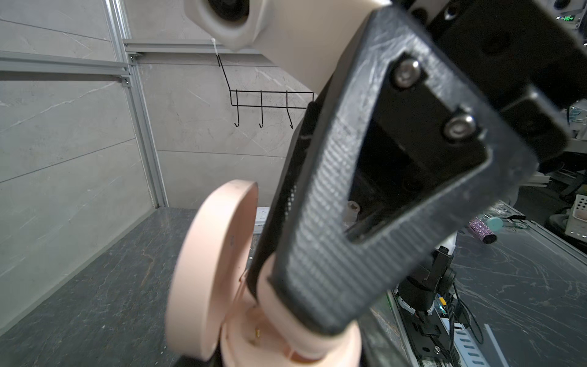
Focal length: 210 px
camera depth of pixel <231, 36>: 9.4 centimeters
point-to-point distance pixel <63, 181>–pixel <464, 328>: 89.8 centimeters
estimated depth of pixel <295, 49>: 9.1 centimeters
